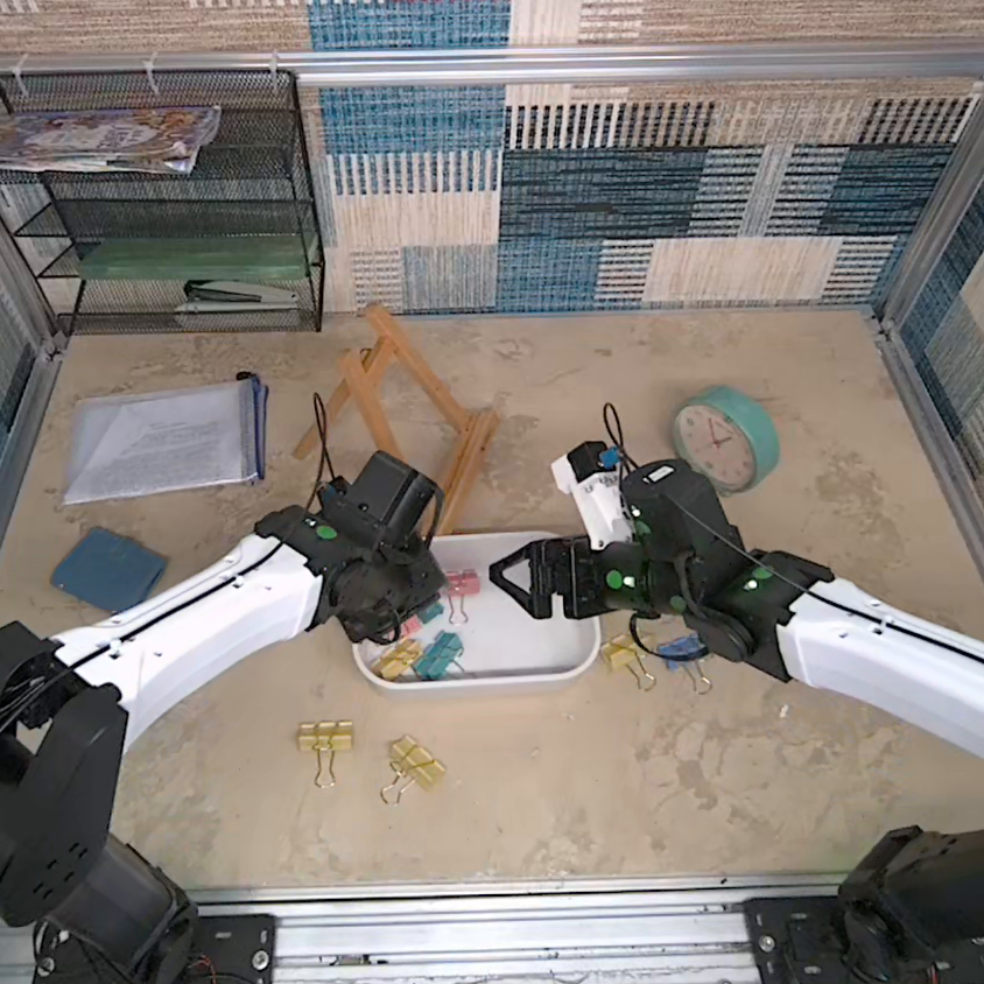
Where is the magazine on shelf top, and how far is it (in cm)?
(72, 139), 89.1 cm
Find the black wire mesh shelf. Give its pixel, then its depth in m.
(232, 240), 1.150 m
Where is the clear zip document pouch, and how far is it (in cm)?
(212, 434), 108.9 cm
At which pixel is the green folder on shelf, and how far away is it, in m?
(244, 259), 1.024 m
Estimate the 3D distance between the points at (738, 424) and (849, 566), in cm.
21.1
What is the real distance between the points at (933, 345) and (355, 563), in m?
0.92
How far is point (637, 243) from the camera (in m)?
1.18
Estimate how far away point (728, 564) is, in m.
0.67
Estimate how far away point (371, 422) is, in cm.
89.1
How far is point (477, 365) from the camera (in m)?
1.19
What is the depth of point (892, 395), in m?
1.14
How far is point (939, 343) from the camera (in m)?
1.17
